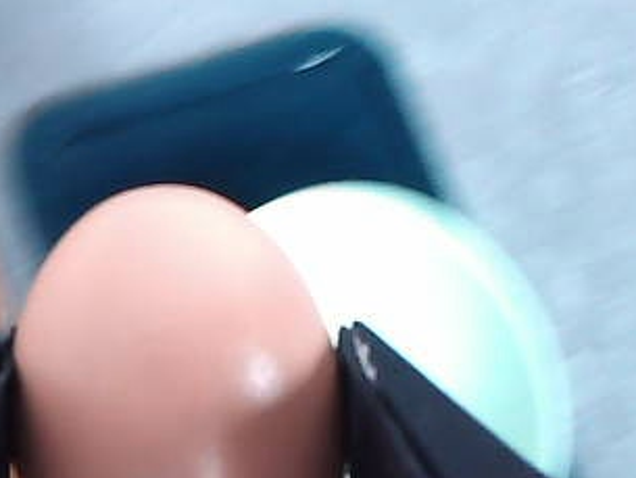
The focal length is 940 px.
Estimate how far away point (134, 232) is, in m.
0.113
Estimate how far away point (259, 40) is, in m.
0.388
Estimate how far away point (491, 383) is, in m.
0.324
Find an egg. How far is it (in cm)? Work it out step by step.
Location: (176, 364)
Endpoints: (20, 411), (339, 405)
Span in the image = sqrt((339 - 20)^2 + (411 - 405)^2) = 319 px
True span: about 3.8 cm
Distance = focal length * true span / span in the image = 940 * 3.8 / 319 = 11.2 cm
